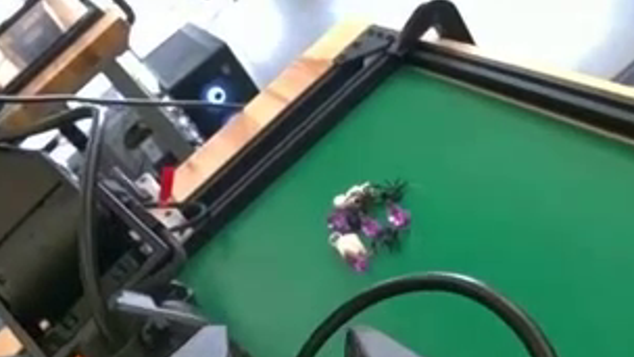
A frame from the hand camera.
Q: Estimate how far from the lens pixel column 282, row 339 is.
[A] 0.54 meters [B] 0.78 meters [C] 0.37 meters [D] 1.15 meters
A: [A] 0.54 meters
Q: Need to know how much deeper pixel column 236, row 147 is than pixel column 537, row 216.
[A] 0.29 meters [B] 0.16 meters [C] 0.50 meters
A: [A] 0.29 meters
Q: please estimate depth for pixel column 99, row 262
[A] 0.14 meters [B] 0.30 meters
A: [B] 0.30 meters
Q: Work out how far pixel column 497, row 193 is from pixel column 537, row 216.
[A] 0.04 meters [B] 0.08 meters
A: [A] 0.04 meters
